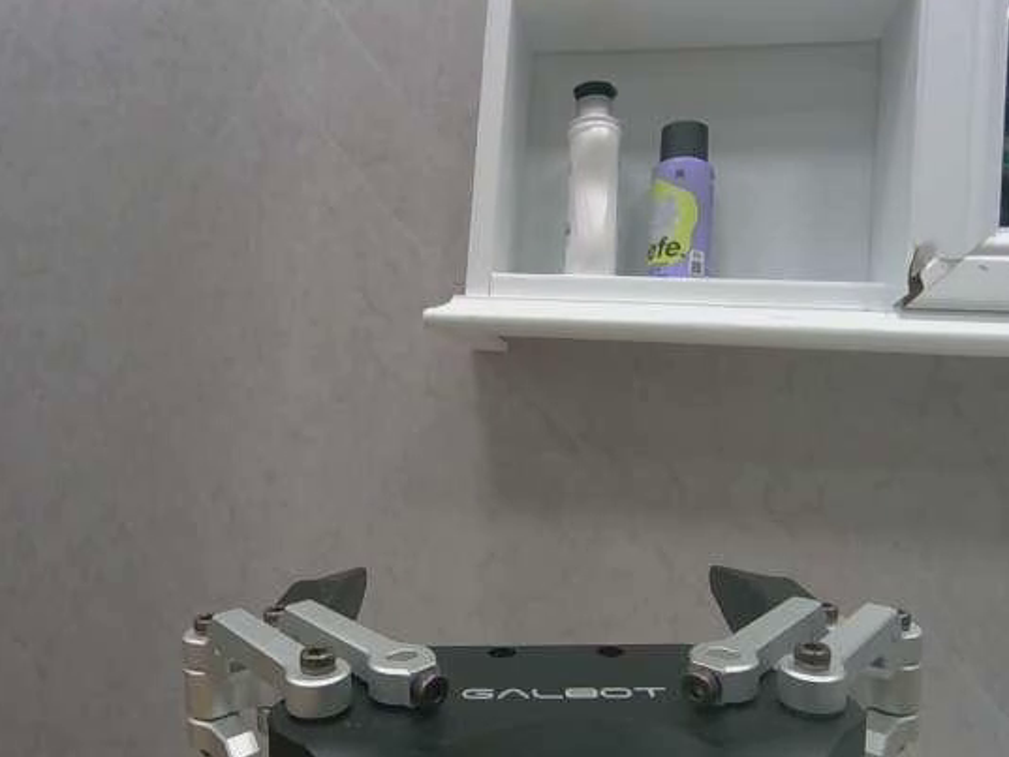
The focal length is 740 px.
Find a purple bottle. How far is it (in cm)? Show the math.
Pixel: (683, 177)
Edges: (652, 197), (712, 200)
Apparent size = sqrt((712 - 652)^2 + (200 - 197)^2) = 60 px
Actual size ≈ 4.1 cm
Distance = focal length * actual size / apparent size = 740 * 4.1 / 60 = 50.6 cm
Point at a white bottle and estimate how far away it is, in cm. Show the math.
Pixel: (592, 247)
Edges: (570, 177), (617, 178)
Apparent size = sqrt((617 - 570)^2 + (178 - 177)^2) = 47 px
Actual size ≈ 3.3 cm
Distance = focal length * actual size / apparent size = 740 * 3.3 / 47 = 52.0 cm
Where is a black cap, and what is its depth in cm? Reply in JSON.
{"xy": [683, 138], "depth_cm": 51.6}
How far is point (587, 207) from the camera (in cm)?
51.9
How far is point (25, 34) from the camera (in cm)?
72.0
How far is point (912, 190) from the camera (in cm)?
43.8
